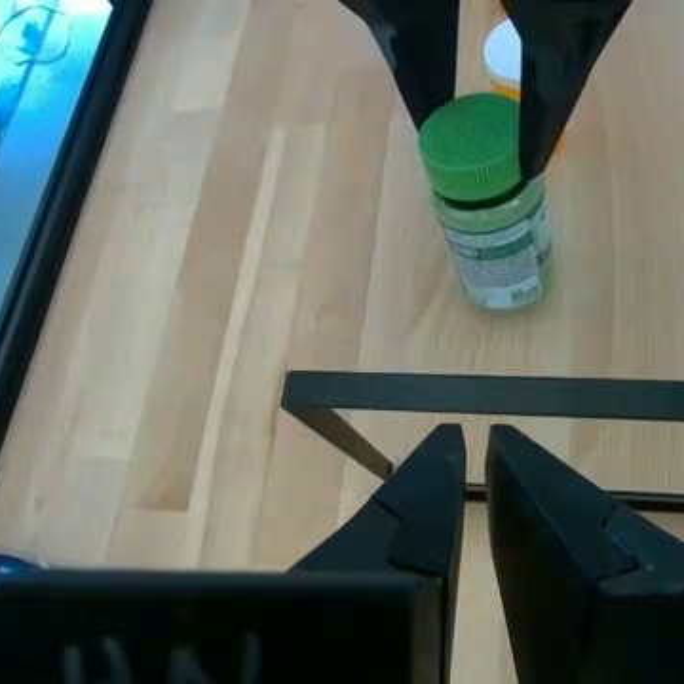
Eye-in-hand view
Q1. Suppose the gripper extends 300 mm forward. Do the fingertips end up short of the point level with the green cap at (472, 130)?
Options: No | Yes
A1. No

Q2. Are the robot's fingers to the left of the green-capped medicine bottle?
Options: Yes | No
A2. Yes

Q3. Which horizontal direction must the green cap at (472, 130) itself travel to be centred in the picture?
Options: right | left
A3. left

